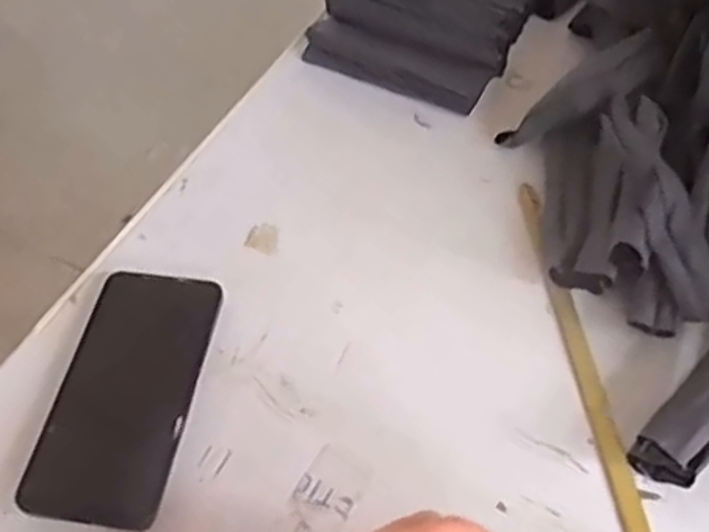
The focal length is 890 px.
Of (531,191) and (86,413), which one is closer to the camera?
(86,413)

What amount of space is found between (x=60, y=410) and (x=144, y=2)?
5.592 feet

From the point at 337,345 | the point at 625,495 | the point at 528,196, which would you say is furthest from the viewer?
the point at 528,196

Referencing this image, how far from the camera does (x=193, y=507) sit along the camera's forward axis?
51.4 centimetres

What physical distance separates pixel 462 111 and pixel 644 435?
29.8 centimetres

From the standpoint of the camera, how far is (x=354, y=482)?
0.521 metres

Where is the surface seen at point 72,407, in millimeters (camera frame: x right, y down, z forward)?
(-167, 84, 541)

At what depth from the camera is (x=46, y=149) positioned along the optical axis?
5.971 feet

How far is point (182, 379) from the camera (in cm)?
55.6

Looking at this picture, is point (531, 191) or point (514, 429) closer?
point (514, 429)

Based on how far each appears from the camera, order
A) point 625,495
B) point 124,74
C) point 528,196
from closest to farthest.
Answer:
point 625,495 → point 528,196 → point 124,74

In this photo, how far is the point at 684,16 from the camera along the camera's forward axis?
2.175 ft

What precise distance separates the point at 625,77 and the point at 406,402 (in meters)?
0.293

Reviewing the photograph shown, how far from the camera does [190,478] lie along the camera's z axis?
0.523 m

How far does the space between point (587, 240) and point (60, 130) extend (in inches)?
59.52

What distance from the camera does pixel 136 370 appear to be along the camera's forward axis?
1.828 feet

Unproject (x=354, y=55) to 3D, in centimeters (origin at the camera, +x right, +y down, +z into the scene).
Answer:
(0.0, -17.1, 71.6)

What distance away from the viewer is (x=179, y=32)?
6.558ft

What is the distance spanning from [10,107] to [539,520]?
1685mm

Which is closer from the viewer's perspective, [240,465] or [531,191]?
[240,465]

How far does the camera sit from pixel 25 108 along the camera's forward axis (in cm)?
188.6

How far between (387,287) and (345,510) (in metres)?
0.158

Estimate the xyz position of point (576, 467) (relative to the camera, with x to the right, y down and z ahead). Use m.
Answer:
(0.130, 0.117, 0.523)
